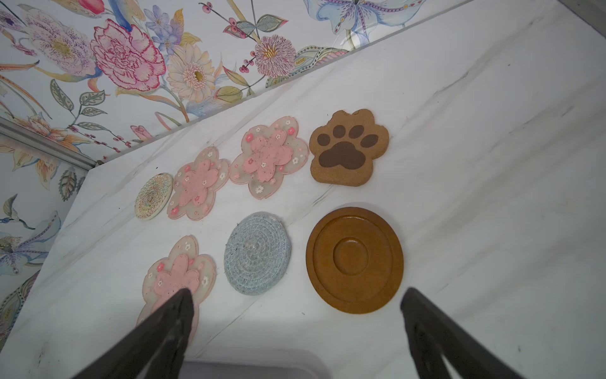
**Where along the depth axis is the beaded round near (257,248), counting from the camera?**
Approximately 11.9in.

**distance from the beaded round near (257,248) to the round brown wooden disc coaster near (354,249)?**
Just about 5.3in.

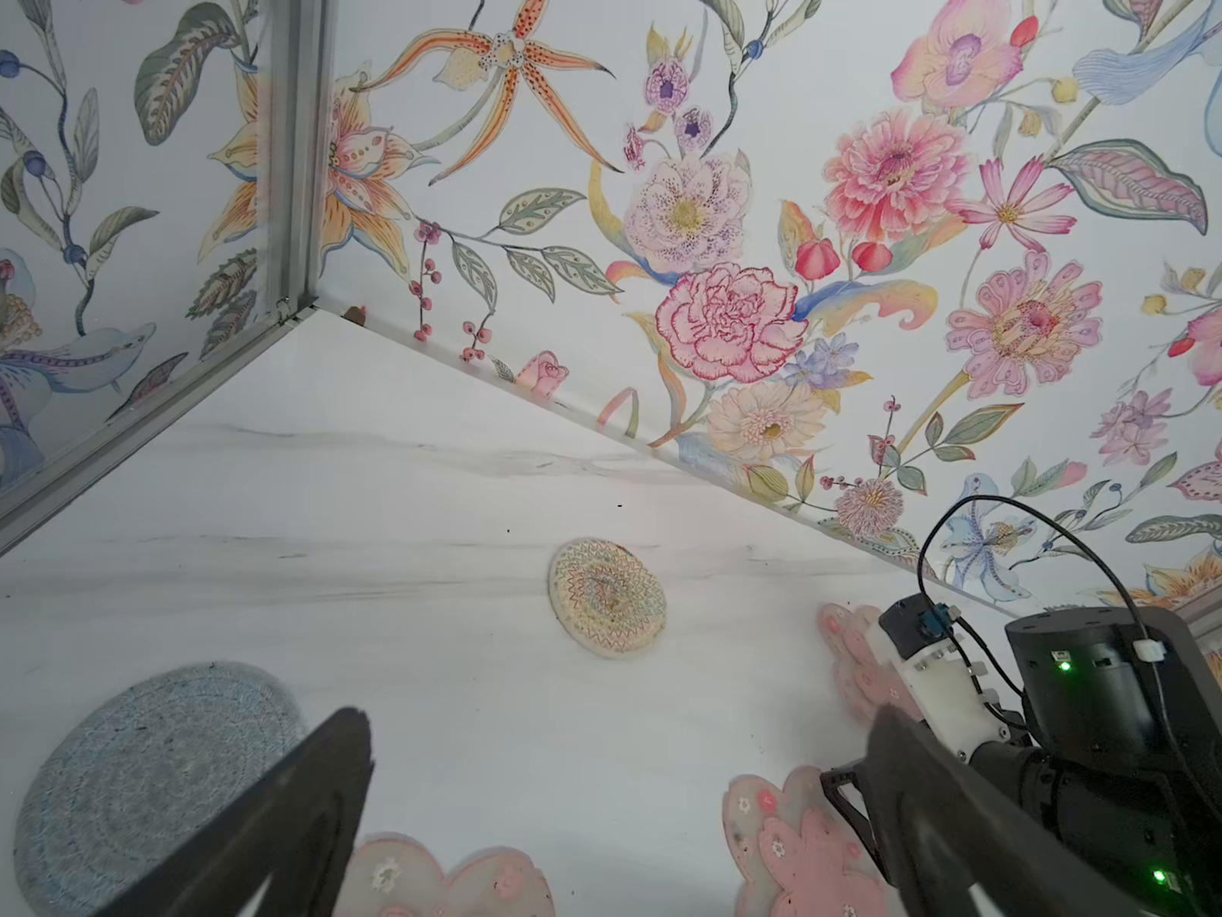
**Where along the depth axis is the beaded round coaster near (609,603), counting from the camera?**
Approximately 16.8in.

**distance from the blue-grey knitted round coaster near (176,746) to the beaded round coaster near (609,603)?**
Just about 10.8in.

